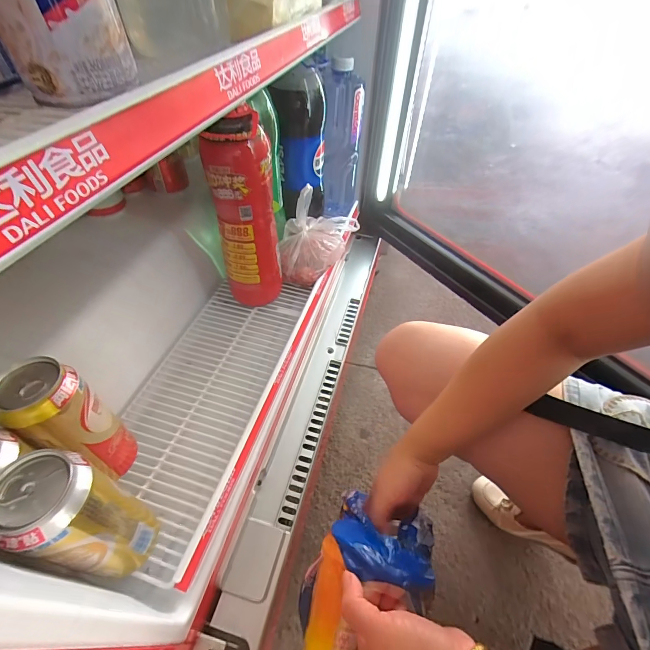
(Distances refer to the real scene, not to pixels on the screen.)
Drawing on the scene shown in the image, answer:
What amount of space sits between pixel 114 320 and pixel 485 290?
0.65 meters

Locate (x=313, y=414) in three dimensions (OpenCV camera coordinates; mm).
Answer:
(-18, 144, 559)

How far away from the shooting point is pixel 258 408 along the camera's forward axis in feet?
1.54

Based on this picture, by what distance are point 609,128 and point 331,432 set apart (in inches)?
26.43

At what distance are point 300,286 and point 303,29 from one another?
359mm

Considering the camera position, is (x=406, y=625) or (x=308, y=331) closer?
(x=406, y=625)

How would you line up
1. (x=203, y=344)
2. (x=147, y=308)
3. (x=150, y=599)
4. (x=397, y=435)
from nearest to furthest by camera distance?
(x=150, y=599)
(x=147, y=308)
(x=203, y=344)
(x=397, y=435)

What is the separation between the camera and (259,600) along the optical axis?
0.39 m

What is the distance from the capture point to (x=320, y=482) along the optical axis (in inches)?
27.14

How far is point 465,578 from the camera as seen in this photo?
0.58 m

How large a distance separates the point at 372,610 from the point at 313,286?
0.46m

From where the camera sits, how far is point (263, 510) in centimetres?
46.6

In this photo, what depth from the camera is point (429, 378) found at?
47.5 centimetres

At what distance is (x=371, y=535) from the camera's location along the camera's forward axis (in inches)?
14.33

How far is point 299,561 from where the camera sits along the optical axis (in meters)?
0.59

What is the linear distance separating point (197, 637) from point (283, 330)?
1.248 ft

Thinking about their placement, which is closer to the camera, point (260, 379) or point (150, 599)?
point (150, 599)

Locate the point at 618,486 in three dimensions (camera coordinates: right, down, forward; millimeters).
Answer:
(290, 159, 344)

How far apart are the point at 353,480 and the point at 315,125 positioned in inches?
26.79

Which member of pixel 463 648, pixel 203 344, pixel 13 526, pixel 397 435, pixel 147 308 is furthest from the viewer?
pixel 397 435

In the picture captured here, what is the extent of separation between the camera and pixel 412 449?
391mm

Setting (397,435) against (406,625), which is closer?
(406,625)

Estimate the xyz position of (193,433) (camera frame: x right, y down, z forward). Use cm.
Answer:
(-16.6, 13.7, 44.0)
